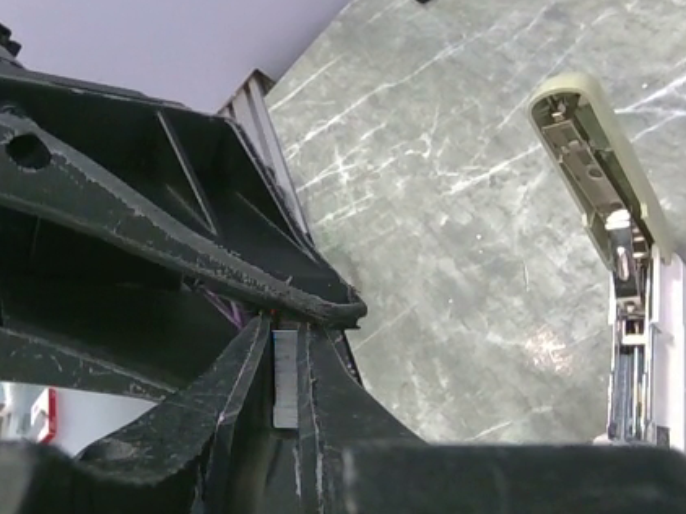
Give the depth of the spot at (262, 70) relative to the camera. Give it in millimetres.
722
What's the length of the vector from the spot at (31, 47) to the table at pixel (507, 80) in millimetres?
487
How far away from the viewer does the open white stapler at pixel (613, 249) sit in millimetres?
296
